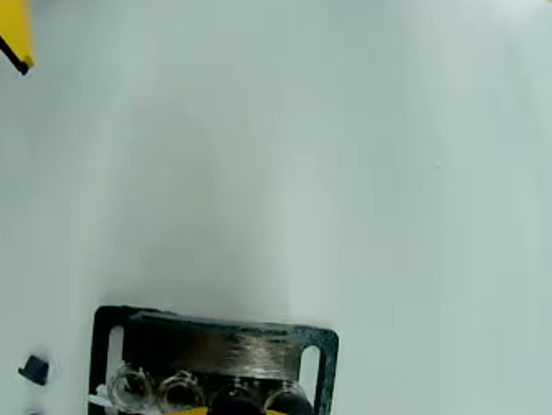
Input: Say which is nearer to the lens: the dark rubber stopper at (237,412) or pixel (306,387).
Output: The dark rubber stopper at (237,412).
Input: Let me know the depth of the vise at (210,339). Measure in inches.
Output: 5.5 inches.
Input: Can you tell me whether the vials at (128,389) or pixel (356,28) is closer to the camera?
Output: The vials at (128,389).
